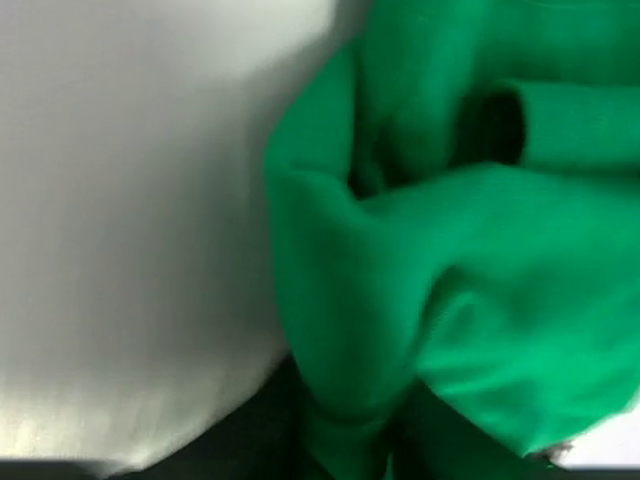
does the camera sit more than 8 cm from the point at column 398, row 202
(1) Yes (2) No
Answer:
1
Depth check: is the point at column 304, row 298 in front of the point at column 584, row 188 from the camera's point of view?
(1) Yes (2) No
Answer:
1
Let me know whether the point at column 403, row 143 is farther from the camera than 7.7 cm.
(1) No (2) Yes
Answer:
2
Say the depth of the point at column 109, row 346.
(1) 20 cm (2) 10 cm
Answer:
2
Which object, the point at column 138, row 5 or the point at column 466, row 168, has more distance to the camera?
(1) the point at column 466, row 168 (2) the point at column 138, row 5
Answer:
1
